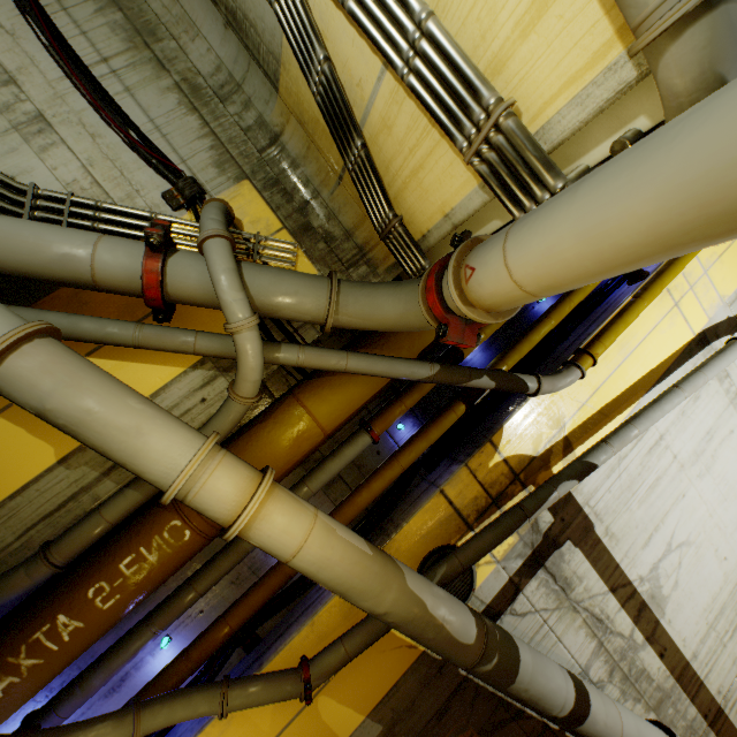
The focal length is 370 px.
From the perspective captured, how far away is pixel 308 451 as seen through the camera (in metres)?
4.03

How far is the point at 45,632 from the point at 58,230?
344 centimetres

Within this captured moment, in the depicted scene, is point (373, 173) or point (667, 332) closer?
point (373, 173)

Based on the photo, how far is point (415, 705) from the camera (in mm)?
4395

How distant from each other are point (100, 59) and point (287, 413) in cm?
411

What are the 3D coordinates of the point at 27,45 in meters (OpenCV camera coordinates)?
(-3.33, -3.15, 3.60)

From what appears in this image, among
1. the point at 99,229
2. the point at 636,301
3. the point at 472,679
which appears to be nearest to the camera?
the point at 99,229

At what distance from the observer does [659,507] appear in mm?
5676

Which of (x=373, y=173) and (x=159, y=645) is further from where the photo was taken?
(x=159, y=645)

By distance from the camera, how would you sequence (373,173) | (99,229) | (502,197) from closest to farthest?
(502,197)
(373,173)
(99,229)

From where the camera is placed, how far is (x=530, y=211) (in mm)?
2068

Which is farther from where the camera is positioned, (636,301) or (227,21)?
(636,301)

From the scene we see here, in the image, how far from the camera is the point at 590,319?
5898 mm

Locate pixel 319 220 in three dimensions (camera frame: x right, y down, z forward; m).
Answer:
(-0.57, -1.74, 4.33)

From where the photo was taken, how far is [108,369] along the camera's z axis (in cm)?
366

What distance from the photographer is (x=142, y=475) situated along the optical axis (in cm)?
270

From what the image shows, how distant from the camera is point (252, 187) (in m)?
4.15

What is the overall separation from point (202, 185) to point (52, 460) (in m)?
3.13

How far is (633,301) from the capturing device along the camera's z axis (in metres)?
5.27

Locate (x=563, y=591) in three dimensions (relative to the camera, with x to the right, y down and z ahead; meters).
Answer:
(2.70, 3.08, 5.09)

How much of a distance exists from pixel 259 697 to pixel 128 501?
88.9 inches

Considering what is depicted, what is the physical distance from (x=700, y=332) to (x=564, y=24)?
21.3 feet

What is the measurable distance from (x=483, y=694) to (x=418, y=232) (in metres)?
5.64
